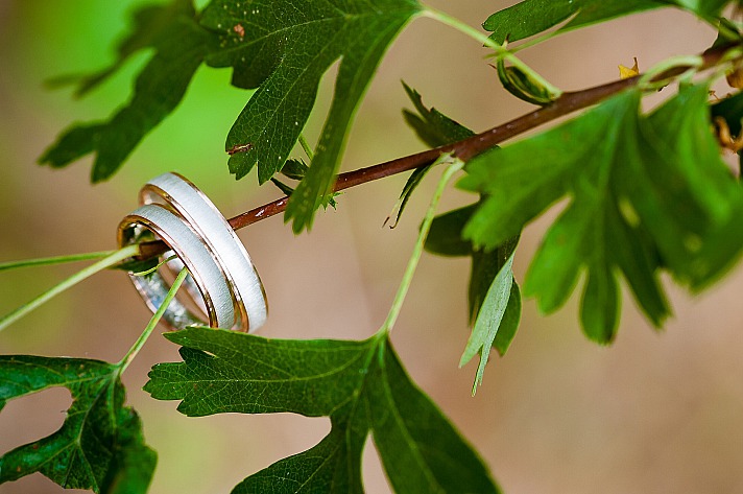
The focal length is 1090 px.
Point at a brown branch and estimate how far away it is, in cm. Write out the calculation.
Position in the image: (465, 145)
Edge pixels: (140, 254), (728, 45)
Size in the image = √((728 − 140)² + (254 − 45)²) = 624 px
Real size ≈ 7.3 cm
Depth = focal length × real size / size in the image = 1090 × 7.3 / 624 = 12.8 cm
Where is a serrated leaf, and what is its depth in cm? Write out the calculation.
Position in the image: (431, 137)
Edge pixels: (396, 226), (435, 109)
Size in the image = √((435 − 396)² + (226 − 109)²) = 123 px
Real size ≈ 1.7 cm
Depth = focal length × real size / size in the image = 1090 × 1.7 / 123 = 15.1 cm
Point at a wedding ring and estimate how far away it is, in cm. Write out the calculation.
Position in the image: (215, 244)
Edge pixels: (165, 173), (265, 320)
Size in the image = √((265 − 165)² + (320 − 173)²) = 178 px
Real size ≈ 2.3 cm
Depth = focal length × real size / size in the image = 1090 × 2.3 / 178 = 14.1 cm
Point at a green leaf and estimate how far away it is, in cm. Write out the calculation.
Position in the image: (614, 204)
Edge pixels: (465, 227), (737, 187)
Size in the image = √((737 − 465)² + (227 − 187)²) = 275 px
Real size ≈ 2.7 cm
Depth = focal length × real size / size in the image = 1090 × 2.7 / 275 = 10.7 cm
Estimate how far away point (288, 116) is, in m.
0.13
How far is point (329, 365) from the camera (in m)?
0.13
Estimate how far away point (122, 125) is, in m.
0.11
